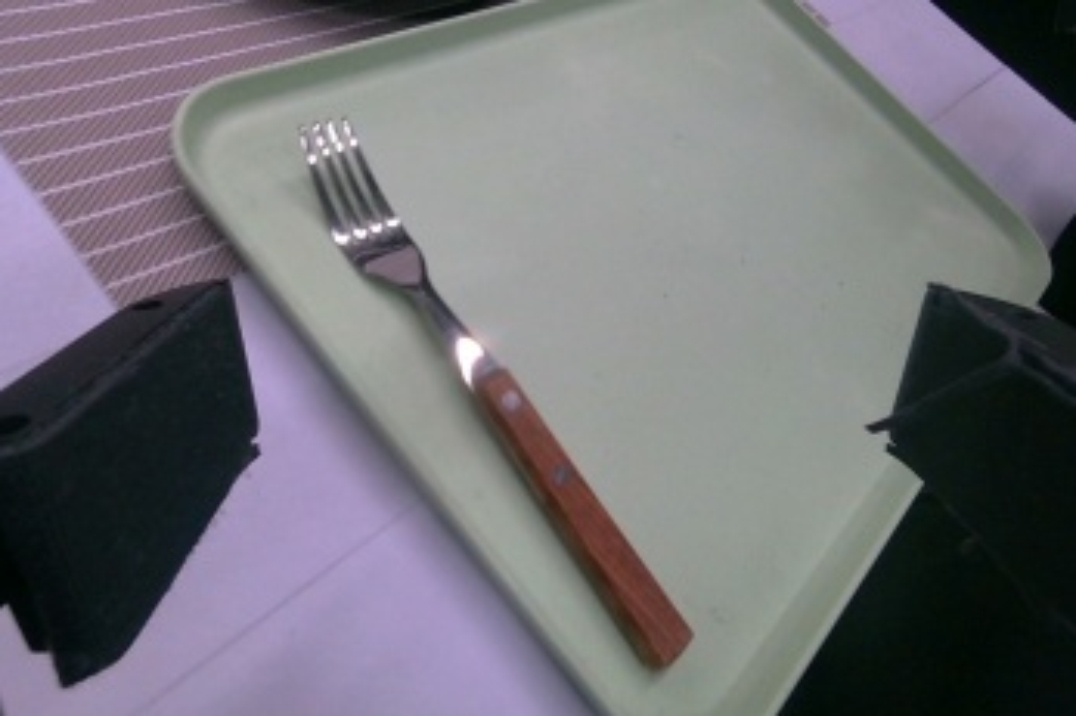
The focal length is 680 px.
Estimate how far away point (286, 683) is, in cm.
16.3
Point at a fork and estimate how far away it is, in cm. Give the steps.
Pixel: (370, 234)
Edges: (304, 127), (667, 664)
Size in the image = √((667 - 304)² + (664 - 127)²) = 648 px
True size ≈ 21.6 cm
Distance from the camera = focal length × true size / size in the image = 680 × 21.6 / 648 = 22.7 cm
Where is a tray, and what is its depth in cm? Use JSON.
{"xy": [689, 209], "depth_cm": 30.0}
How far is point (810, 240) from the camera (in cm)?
32.1
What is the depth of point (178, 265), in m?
0.20
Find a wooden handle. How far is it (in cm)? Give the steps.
Pixel: (649, 618)
Edges: (486, 376), (675, 660)
Size in the image = √((675 - 486)² + (660 - 376)²) = 341 px
True size ≈ 10.0 cm
Distance from the camera = focal length × true size / size in the image = 680 × 10.0 / 341 = 19.9 cm
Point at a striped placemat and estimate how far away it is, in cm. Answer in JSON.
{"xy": [75, 69], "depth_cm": 22.3}
